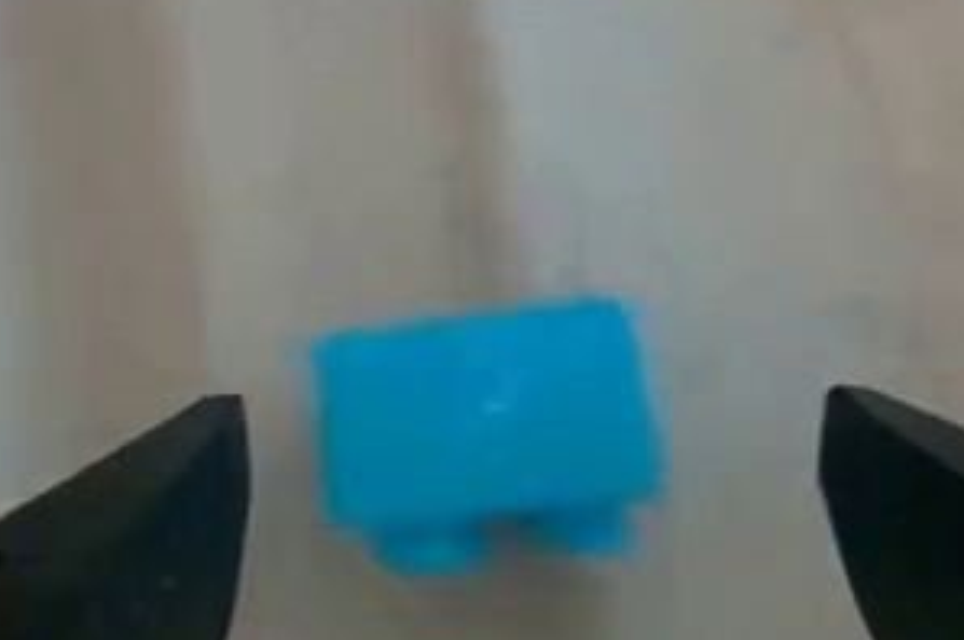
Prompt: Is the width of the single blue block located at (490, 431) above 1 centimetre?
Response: yes

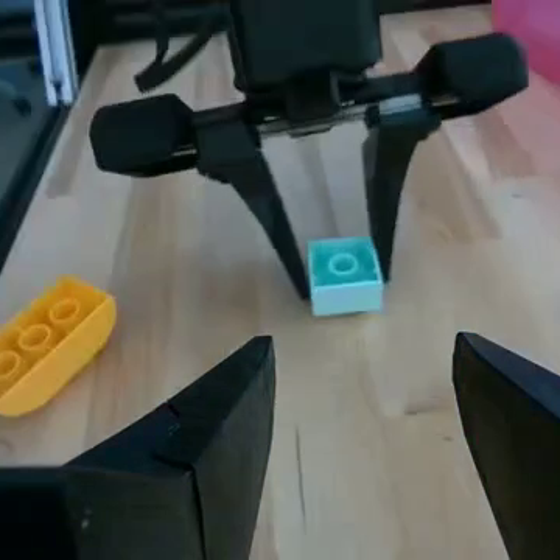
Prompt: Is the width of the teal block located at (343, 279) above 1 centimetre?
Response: yes

